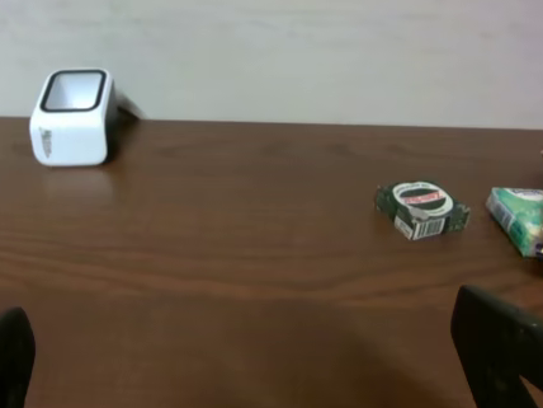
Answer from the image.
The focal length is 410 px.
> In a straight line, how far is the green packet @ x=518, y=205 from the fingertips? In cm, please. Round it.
Roughly 39cm.
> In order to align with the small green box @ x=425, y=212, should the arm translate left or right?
Right.
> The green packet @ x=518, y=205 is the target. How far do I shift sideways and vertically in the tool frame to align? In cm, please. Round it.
Right 26cm / down 10cm.
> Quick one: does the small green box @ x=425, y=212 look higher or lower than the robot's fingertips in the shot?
Higher.
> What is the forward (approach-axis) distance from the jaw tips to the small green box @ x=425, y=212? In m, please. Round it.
Roughly 0.26m.
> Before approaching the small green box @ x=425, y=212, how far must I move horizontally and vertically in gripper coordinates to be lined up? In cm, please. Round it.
Right 18cm / down 11cm.
